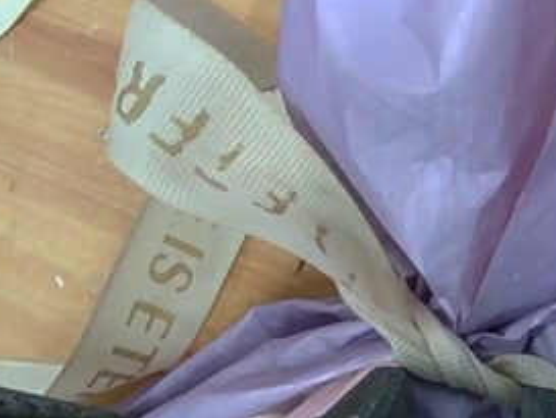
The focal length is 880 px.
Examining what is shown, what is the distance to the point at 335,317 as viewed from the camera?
189 mm

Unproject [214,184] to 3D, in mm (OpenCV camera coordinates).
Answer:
(-9, -4, 152)

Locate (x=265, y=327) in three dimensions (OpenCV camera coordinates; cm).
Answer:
(-0.2, 2.6, 19.8)

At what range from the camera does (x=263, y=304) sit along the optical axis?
221mm

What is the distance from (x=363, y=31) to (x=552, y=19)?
0.028 metres

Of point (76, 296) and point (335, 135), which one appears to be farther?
point (76, 296)

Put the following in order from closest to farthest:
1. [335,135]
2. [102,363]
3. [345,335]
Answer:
[335,135] → [345,335] → [102,363]

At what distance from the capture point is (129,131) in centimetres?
15.5

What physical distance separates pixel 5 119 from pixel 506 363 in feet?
0.545

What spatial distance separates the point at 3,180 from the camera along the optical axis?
0.848 ft

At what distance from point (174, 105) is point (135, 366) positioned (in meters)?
0.101

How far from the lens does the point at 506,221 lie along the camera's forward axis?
5.33 inches

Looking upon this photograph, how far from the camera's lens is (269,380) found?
17.6cm

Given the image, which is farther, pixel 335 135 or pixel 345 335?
pixel 345 335

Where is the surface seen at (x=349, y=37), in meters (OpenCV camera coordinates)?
(0.011, -0.025, 0.133)

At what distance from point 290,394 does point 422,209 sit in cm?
5.6

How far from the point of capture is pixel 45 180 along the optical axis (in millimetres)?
252

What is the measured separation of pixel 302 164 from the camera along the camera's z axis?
0.468 feet

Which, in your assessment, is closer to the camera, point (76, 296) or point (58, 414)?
point (58, 414)

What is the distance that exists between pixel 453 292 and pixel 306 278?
0.082 metres

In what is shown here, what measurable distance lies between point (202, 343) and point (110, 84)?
0.071 m

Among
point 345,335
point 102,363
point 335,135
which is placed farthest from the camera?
point 102,363

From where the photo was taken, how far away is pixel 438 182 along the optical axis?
13.2 cm
